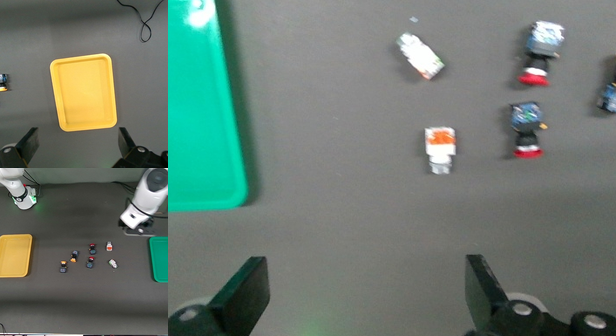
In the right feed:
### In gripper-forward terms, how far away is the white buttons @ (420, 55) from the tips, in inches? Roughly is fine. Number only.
11

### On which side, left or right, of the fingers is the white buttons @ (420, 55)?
right

